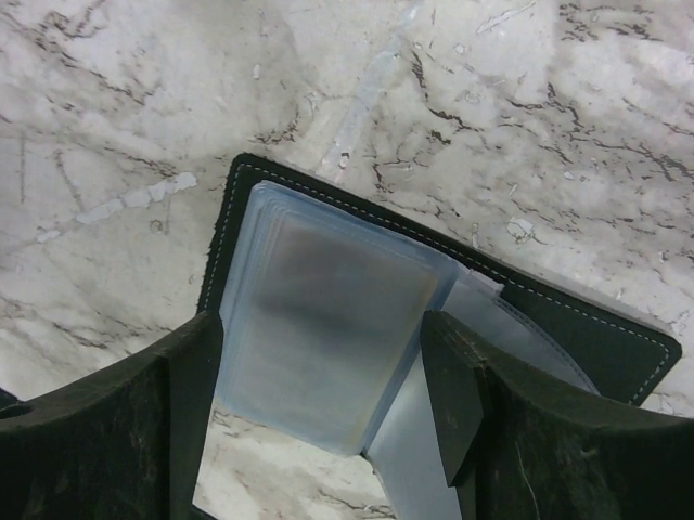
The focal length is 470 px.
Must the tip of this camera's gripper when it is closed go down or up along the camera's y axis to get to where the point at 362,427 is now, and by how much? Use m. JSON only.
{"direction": "down", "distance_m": 0.046}

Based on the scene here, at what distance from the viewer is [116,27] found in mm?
160

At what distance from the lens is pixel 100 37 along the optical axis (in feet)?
0.536

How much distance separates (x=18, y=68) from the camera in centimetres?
17.7

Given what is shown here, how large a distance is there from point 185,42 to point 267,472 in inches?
7.46

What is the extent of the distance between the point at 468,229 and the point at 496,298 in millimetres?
24

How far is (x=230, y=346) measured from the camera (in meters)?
0.181

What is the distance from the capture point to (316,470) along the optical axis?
215 millimetres

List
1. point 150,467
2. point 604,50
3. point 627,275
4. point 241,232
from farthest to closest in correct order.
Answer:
1. point 241,232
2. point 627,275
3. point 604,50
4. point 150,467

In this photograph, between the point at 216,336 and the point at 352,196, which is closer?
the point at 216,336

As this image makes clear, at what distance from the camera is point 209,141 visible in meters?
0.167

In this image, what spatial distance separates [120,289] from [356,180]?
0.120m

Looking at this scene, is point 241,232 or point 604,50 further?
point 241,232

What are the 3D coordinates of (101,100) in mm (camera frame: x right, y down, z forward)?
(-91, -59, 172)

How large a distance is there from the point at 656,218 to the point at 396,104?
8.5 cm

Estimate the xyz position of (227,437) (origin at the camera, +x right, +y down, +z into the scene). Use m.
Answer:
(-0.057, 0.085, 0.223)

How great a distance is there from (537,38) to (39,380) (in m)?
0.275

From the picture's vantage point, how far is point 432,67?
13.9 cm

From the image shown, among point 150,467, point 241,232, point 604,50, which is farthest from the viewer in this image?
point 241,232

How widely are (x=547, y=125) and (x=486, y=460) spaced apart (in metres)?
0.097

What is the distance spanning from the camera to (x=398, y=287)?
15.6 cm

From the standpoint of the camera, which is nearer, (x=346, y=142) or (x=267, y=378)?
(x=346, y=142)

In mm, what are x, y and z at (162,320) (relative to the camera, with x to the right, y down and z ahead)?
(-82, 27, 206)

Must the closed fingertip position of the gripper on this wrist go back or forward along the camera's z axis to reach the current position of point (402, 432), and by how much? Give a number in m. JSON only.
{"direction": "forward", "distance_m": 0.028}

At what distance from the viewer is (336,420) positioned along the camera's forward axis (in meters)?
0.184

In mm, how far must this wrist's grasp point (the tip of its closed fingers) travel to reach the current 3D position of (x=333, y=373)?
34

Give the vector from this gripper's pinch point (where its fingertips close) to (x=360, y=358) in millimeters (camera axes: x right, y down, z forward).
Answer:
(13, 16, 20)
